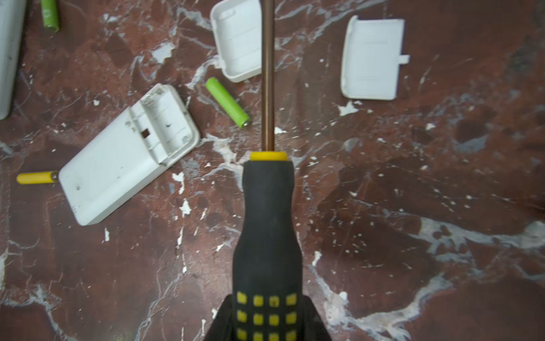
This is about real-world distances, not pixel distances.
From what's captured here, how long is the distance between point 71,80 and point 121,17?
0.07 m

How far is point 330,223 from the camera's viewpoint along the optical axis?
0.512ft

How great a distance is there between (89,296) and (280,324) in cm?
22.6

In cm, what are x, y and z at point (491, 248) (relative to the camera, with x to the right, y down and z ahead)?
(13.3, 4.4, 13.8)

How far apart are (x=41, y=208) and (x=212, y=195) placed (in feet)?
0.61

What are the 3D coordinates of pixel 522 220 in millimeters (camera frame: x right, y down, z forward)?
(148, 28, 136)

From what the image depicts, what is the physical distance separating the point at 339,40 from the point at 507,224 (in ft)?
0.49

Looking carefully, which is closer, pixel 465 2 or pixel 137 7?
pixel 465 2

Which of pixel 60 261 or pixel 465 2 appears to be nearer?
pixel 465 2

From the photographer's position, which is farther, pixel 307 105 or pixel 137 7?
pixel 137 7

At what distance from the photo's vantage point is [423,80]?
14.9 cm

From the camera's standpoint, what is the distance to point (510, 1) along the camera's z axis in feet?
0.47

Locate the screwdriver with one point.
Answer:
[270, 219]

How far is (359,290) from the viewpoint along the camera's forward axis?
150 millimetres

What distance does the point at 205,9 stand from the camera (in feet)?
0.60

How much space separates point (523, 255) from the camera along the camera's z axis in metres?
0.14

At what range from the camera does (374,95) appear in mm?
151

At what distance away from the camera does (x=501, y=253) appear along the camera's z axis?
137 millimetres
